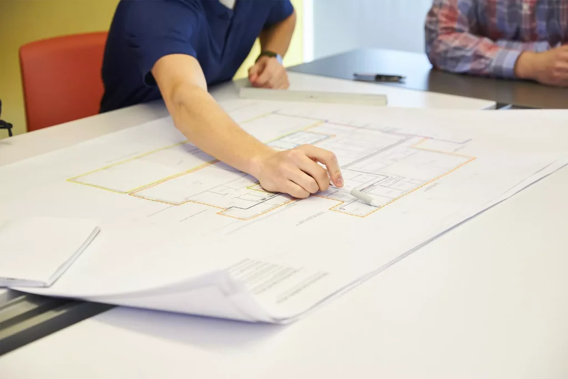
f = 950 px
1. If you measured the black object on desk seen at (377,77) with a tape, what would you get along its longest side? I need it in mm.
136 millimeters, roughly.
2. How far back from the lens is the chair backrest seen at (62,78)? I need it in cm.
254.1 centimeters.
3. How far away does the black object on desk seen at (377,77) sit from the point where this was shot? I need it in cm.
Its depth is about 253.9 centimeters.
